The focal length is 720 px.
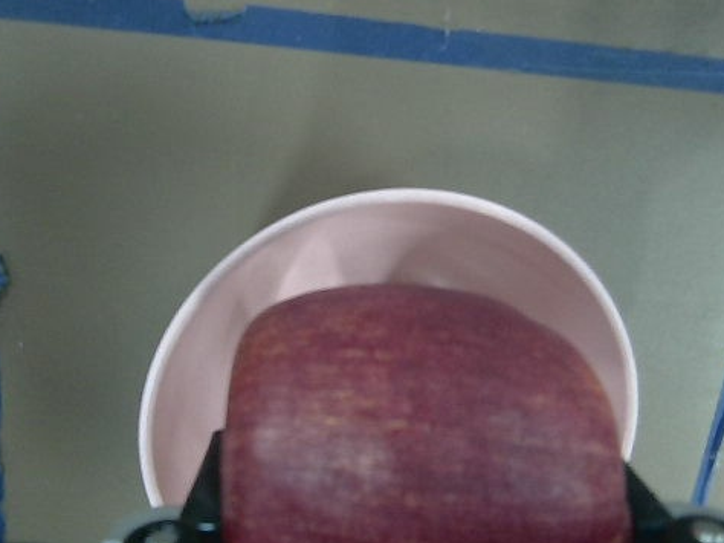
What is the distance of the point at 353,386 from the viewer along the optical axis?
0.11 metres

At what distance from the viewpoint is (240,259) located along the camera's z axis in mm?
200

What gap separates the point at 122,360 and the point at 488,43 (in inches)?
5.58

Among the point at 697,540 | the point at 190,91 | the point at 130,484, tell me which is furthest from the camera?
the point at 130,484

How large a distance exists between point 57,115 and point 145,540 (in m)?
0.13

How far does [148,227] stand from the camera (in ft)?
0.67

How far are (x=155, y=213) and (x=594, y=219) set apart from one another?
5.26 inches

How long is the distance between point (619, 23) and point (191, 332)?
15.1cm

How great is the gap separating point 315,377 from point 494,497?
33mm

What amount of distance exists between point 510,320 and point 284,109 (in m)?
0.10

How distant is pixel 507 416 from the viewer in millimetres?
111

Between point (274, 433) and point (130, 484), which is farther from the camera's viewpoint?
point (130, 484)

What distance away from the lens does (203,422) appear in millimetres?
203

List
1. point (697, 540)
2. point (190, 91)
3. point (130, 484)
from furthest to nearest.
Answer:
point (130, 484), point (190, 91), point (697, 540)

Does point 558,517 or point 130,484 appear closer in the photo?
point 558,517

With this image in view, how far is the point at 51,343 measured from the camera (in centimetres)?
20.9

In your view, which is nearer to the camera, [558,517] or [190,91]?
[558,517]

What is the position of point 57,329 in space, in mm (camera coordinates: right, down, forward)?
(-90, 17, 209)

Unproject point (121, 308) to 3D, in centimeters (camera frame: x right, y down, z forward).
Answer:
(-7.1, 1.1, 21.0)

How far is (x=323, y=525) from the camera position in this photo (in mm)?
104

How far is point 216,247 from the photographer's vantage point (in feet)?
0.69

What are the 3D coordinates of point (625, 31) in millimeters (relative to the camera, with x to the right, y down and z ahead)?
(77, -70, 212)

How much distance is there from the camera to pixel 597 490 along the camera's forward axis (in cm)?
11.2
